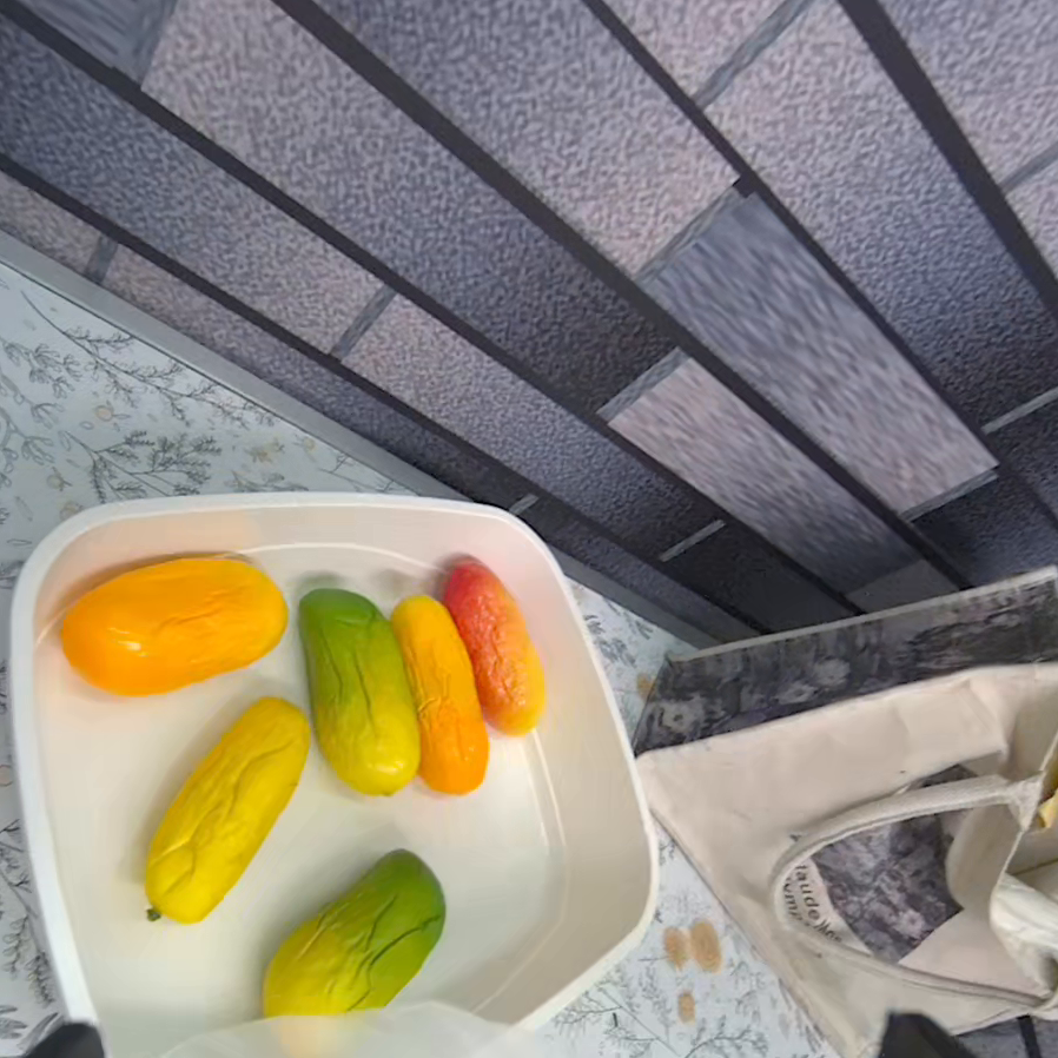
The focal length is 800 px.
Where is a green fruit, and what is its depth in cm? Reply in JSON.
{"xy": [355, 951], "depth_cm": 38.6}
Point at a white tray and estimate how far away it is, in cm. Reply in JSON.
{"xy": [543, 853], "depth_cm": 55.0}
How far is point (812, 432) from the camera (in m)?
0.618
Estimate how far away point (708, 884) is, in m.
0.667
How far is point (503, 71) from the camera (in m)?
0.406
